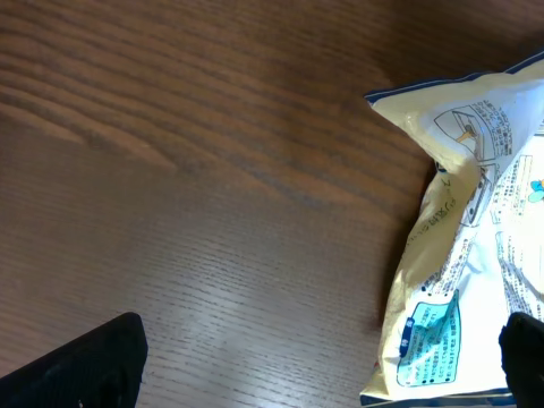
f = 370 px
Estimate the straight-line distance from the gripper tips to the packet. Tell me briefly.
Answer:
About 13.1 centimeters.
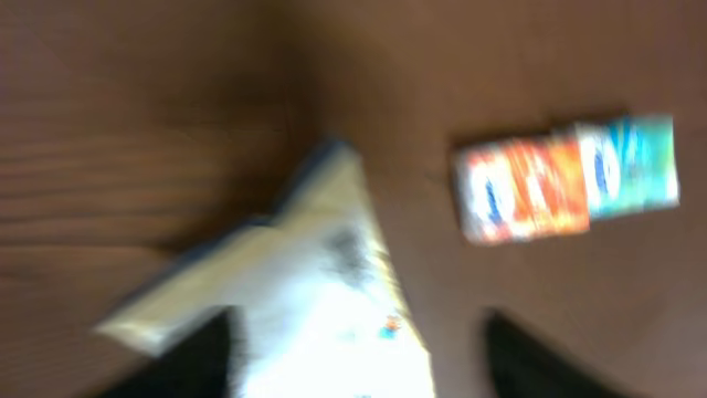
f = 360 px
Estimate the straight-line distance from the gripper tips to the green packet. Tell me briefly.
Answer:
About 22.8 centimeters.
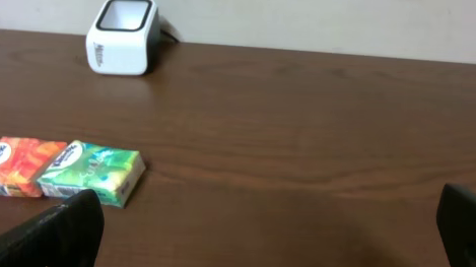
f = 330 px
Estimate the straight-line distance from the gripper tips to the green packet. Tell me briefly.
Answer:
About 24.0 centimeters.
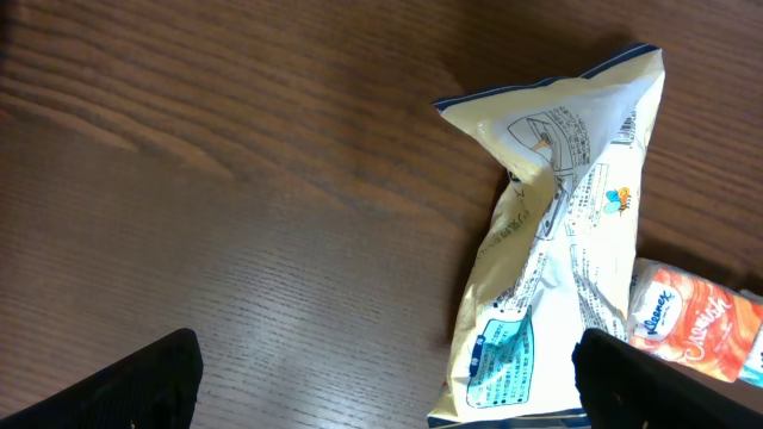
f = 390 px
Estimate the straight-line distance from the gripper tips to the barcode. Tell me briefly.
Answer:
About 17.9 centimeters.
